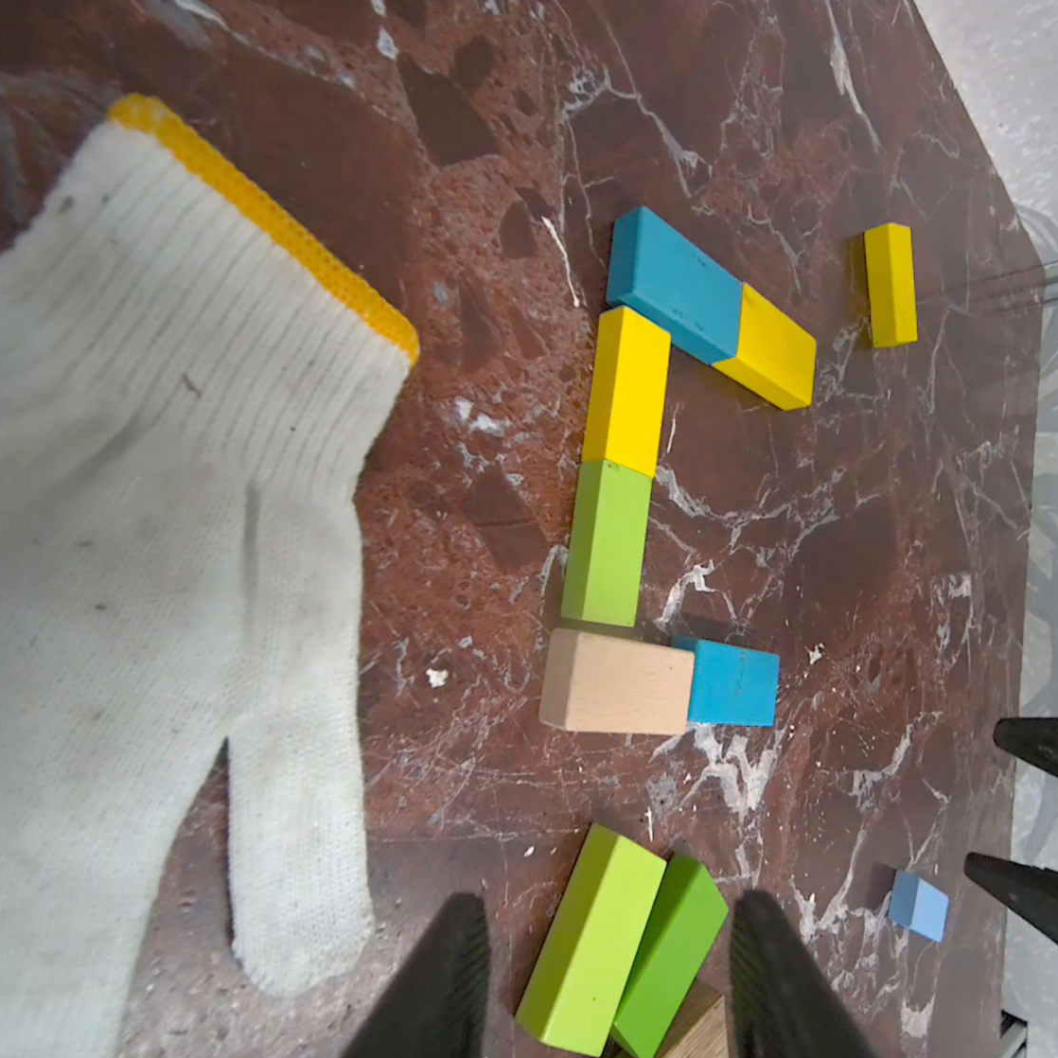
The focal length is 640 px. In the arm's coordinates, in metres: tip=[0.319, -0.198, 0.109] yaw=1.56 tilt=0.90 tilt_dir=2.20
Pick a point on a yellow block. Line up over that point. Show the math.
Yellow block: pixel (775, 361)
Spot straight below the gripper: (353, 786)
Offset right in the image ≈ 0.178 m
Offset up in the image ≈ 0.136 m
Image right, in the arm's axes = (cos(yaw), sin(yaw)) = (cos(1.56), sin(1.56)) = (0.011, 1.000)
Image up, in the arm's axes = (-sin(yaw), cos(yaw)) = (-1.000, 0.011)
Move = offset right × image right + offset up × image up = 0.178 × (0.011, 1.000) + 0.136 × (-1.000, 0.011) = (-0.134, 0.179) m
New position = tip + move = (0.319, -0.198) + (-0.134, 0.179) = (0.185, -0.019) m
Length of the move = √((-0.134)² + 0.179²) = 0.224 m
Lined up to begin with (within 0.02 m)? 0.224 ≥ 0.02, so no
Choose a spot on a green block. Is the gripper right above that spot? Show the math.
Green block: pixel (591, 940)
Spot straight below the gripper: (353, 786)
Offset right in the image ≈ 0.074 m
Offset up in the image ≈ -0.060 m
Image right, in the arm's axes = (cos(yaw), sin(yaw)) = (cos(1.56), sin(1.56)) = (0.011, 1.000)
Image up, in the arm's axes = (-sin(yaw), cos(yaw)) = (-1.000, 0.011)
Move = offset right × image right + offset up × image up = 0.074 × (0.011, 1.000) + (-0.060) × (-1.000, 0.011) = (0.061, 0.073) m
New position = tip + move = (0.319, -0.198) + (0.061, 0.073) = (0.380, -0.125) m
Length of the move = √(0.061² + 0.073²) = 0.095 m
Lined up (within 0.02 m)? 0.095 ≥ 0.02, so no
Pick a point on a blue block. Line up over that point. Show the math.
Blue block: pixel (667, 281)
Spot straight below the gripper: (353, 786)
Offset right in the image ≈ 0.105 m
Offset up in the image ≈ 0.146 m
Image right, in the arm's axes = (cos(yaw), sin(yaw)) = (cos(1.56), sin(1.56)) = (0.011, 1.000)
Image up, in the arm's axes = (-sin(yaw), cos(yaw)) = (-1.000, 0.011)
Move = offset right × image right + offset up × image up = 0.105 × (0.011, 1.000) + 0.146 × (-1.000, 0.011) = (-0.145, 0.107) m
New position = tip + move = (0.319, -0.198) + (-0.145, 0.107) = (0.174, -0.091) m
Length of the move = √((-0.145)² + 0.107²) = 0.180 m
Lined up to begin with (within 0.02 m)? 0.180 ≥ 0.02, so no
